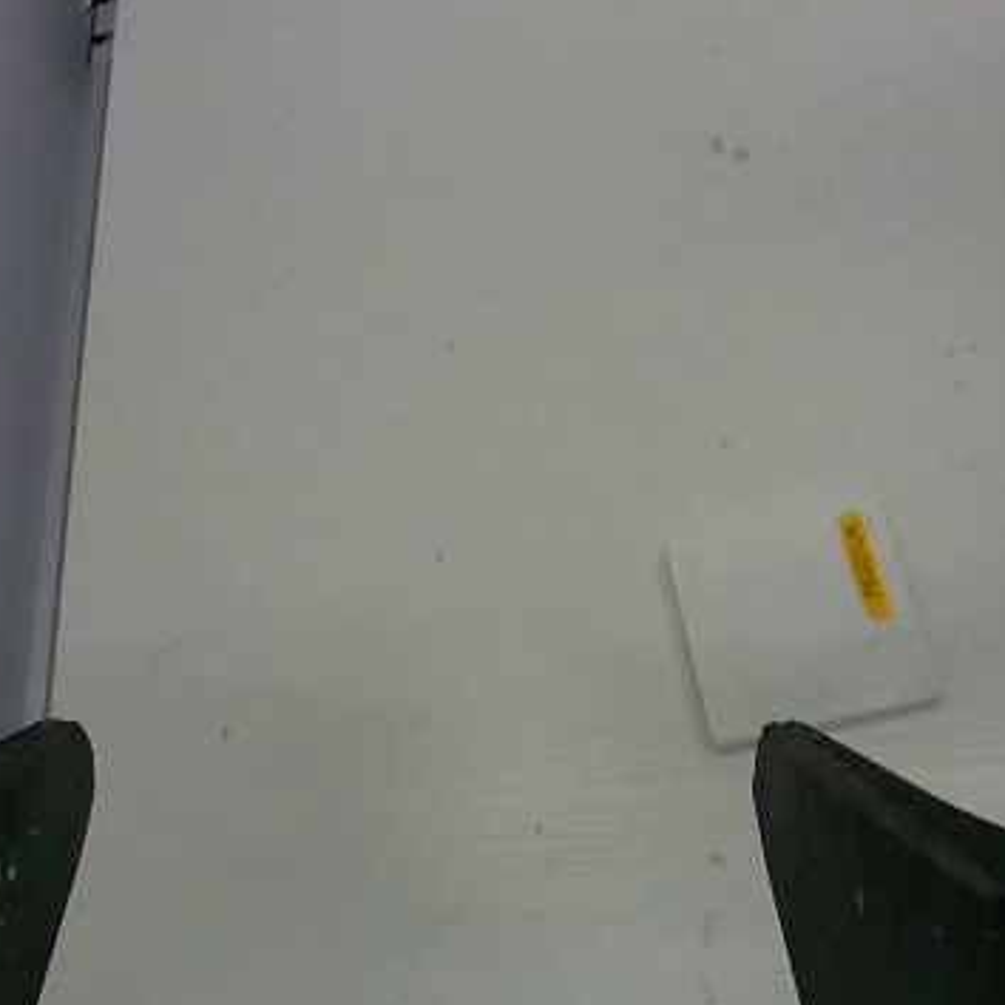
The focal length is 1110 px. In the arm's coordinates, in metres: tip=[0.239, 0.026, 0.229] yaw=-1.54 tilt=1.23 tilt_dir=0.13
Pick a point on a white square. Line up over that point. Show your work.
White square: pixel (799, 606)
Spot straight below the gripper: (642, 896)
Error right in the image ≈ 0.059 m
Error up in the image ≈ 0.095 m
Image right, in the arm's axes = (cos(yaw), sin(yaw)) = (cos(-1.54), sin(-1.54)) = (0.031, -1.000)
Image up, in the arm's axes = (-sin(yaw), cos(yaw)) = (1.000, 0.031)
Move = error right * image right + error up * image up = 0.059 * (0.031, -1.000) + 0.095 * (1.000, 0.031) = (0.097, -0.056) m
Goal = tip + move = (0.239, 0.026) + (0.097, -0.056) = (0.336, -0.030) m
Length of the move = sqrt(0.097^2 + (-0.056)^2) = 0.112 m
Lined up before moving (within 0.02 m)? 0.112 >= 0.02, so no
